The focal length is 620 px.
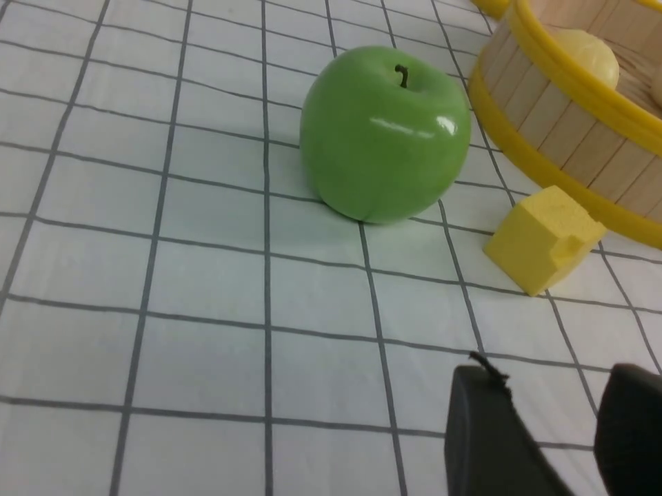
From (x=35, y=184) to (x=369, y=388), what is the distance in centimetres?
16.2

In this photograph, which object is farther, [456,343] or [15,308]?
[456,343]

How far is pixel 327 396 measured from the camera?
0.232 meters

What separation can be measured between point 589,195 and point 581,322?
0.092 m

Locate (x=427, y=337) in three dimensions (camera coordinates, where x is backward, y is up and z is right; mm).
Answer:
(-268, -38, 41)

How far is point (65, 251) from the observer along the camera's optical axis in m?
0.239

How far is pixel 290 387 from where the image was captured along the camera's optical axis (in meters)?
0.229

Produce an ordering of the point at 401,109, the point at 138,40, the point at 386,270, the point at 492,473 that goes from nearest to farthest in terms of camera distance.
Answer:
the point at 492,473 → the point at 401,109 → the point at 386,270 → the point at 138,40

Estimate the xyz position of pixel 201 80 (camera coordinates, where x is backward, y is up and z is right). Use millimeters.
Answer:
(-347, 93, -72)

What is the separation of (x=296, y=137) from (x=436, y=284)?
0.112 metres

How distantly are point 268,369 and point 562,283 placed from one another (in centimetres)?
17.0

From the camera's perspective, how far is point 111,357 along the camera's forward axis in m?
0.215

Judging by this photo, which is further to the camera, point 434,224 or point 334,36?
point 334,36

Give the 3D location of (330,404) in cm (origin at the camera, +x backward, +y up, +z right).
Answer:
(-23.0, -5.8, 0.0)

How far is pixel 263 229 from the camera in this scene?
0.925 ft

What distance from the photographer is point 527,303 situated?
11.94 inches

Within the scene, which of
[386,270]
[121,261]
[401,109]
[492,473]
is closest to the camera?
[492,473]

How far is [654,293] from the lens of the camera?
340 mm

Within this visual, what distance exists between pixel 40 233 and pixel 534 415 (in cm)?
21.1

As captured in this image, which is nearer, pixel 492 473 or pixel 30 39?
pixel 492 473

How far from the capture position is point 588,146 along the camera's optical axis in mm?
353

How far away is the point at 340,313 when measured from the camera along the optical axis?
26.2cm

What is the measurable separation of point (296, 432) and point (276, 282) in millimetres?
68
